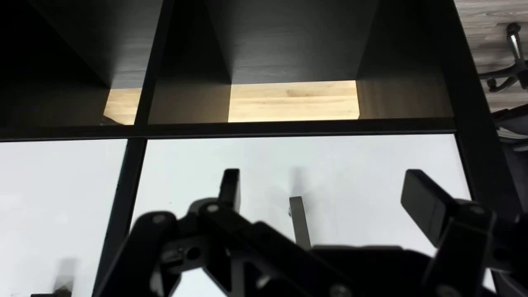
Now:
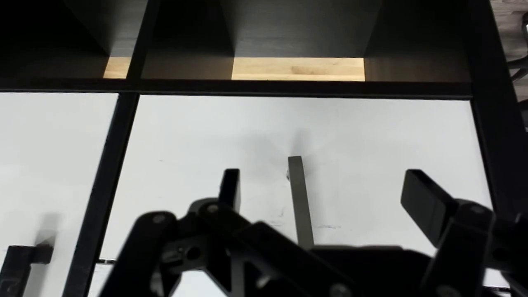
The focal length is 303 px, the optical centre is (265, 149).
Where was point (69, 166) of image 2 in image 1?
[83, 212]
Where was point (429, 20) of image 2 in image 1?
[414, 54]
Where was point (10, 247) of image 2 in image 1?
[32, 295]
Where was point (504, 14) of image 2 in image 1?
[489, 26]
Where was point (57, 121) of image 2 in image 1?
[71, 168]
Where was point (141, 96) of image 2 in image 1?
[148, 141]
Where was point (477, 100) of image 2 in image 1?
[460, 133]
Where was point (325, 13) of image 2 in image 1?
[317, 42]
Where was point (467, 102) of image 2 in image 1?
[452, 136]
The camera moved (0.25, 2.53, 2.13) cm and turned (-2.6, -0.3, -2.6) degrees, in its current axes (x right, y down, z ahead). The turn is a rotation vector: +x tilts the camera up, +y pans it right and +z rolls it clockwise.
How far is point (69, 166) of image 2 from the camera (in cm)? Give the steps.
In image 1: (83, 212)
Lens distortion: small
Corrected for the turn = (83, 212) rotated by (2.6, 0.3, 2.6) degrees = (84, 189)
Shift in y = 189 - 166 = 23 px
Pixels from centre = 189 - 149 = 40 px
Depth = (focal length * move down - pixels from centre * move ahead) / shift = (303 * 2.53 - 40 * 2.13) / 23 = (766.59 - 85.2) / 23 = 681.39 / 23 = 29.6 cm
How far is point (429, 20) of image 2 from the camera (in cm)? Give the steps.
In image 1: (414, 54)
Lens distortion: small
Corrected for the turn = (414, 54) rotated by (2.6, 0.3, 2.6) degrees = (423, 45)
Shift in y = 45 - 20 = 25 px
Pixels from centre = 45 - 149 = -104 px
Depth = (focal length * move down - pixels from centre * move ahead) / shift = (303 * 2.53 - (-104) * 2.13) / 25 = (766.59 - (-221.52)) / 25 = 988.11 / 25 = 39.5 cm
